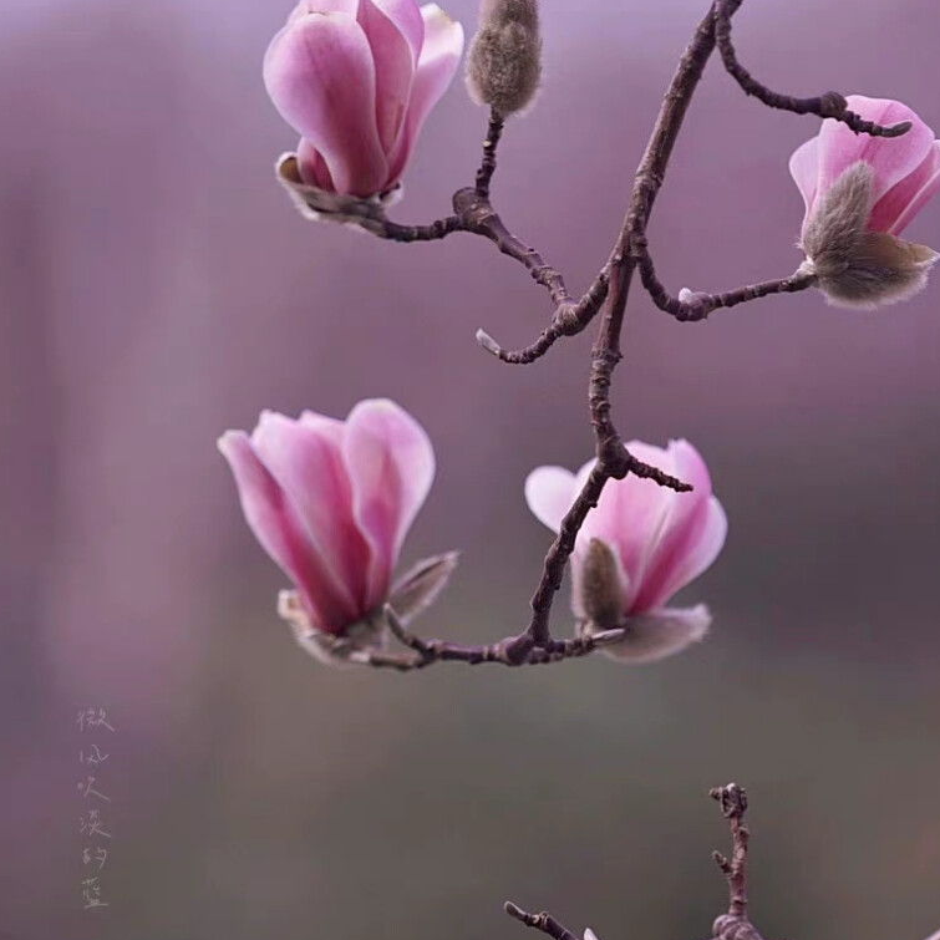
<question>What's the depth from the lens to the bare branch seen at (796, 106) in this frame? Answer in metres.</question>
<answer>~0.495 m</answer>
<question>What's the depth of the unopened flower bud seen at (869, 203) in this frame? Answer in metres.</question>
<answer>~0.547 m</answer>
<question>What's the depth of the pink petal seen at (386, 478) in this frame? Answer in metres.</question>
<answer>~0.494 m</answer>
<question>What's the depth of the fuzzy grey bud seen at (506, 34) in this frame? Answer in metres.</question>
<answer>~0.539 m</answer>
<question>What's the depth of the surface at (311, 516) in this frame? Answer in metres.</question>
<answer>~0.482 m</answer>
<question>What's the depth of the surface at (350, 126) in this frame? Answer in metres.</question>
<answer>~0.525 m</answer>
